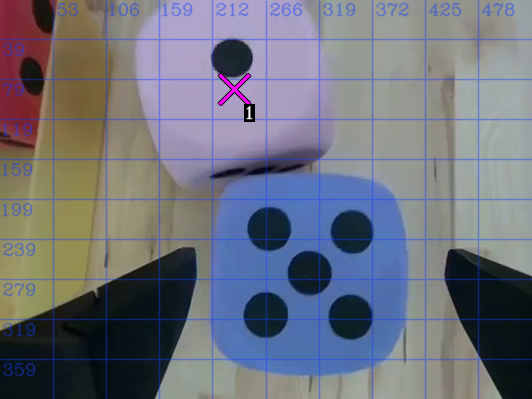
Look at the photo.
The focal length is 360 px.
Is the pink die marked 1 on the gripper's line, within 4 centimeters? No.
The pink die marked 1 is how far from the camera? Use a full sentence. The pink die marked 1 has a depth from the camera of 14.7 centimeters.
